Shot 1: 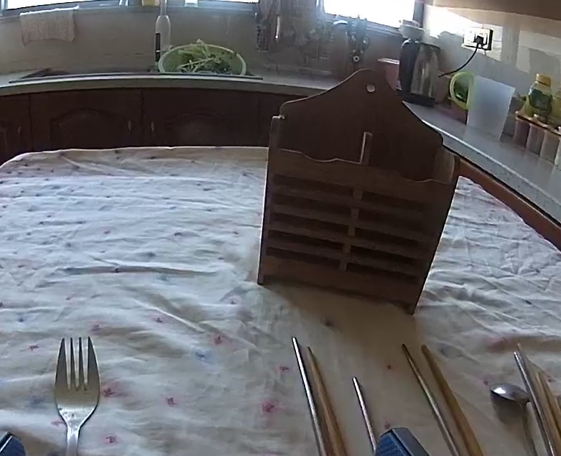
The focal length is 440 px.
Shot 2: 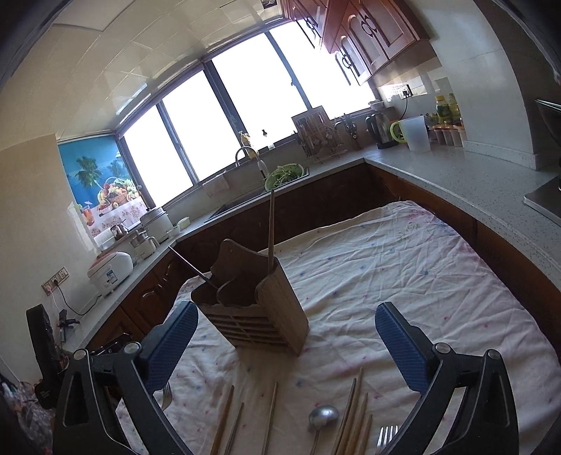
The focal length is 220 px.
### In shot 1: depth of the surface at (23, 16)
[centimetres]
145.6

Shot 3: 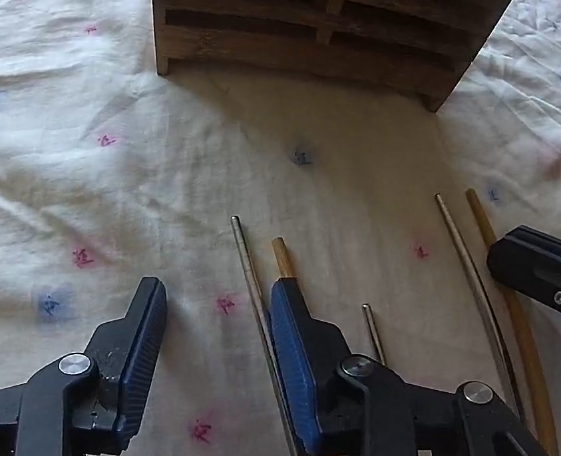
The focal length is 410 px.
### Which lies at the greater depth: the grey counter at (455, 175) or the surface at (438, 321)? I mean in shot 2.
grey counter at (455, 175)

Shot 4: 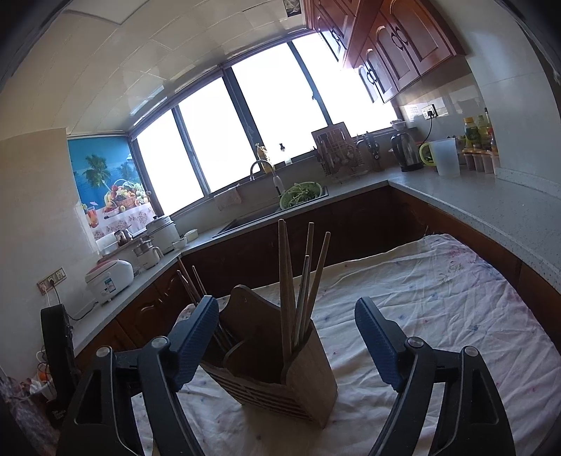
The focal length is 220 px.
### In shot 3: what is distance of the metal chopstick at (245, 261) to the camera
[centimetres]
13.4

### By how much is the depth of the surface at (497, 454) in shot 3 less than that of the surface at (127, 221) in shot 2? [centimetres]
170.3

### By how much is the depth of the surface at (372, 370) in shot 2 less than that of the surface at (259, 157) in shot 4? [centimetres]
143.7

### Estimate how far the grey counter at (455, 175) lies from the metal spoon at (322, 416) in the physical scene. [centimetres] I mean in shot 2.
63.2

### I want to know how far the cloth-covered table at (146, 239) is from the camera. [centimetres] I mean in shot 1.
41.1

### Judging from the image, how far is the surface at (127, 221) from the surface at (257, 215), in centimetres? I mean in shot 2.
147.9

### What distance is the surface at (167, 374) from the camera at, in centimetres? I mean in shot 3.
11.4

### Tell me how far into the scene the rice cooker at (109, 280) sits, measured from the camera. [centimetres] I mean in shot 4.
95.0

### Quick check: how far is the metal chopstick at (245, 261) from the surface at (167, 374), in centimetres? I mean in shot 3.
4.4

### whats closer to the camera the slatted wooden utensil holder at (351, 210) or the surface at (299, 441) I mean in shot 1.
surface at (299, 441)

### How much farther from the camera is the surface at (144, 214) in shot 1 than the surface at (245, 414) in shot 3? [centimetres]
34.4

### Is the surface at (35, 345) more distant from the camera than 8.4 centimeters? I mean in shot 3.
Yes.

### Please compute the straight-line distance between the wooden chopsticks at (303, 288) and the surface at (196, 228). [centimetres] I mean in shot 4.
198.2

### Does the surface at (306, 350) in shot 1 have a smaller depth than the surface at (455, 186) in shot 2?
Yes.

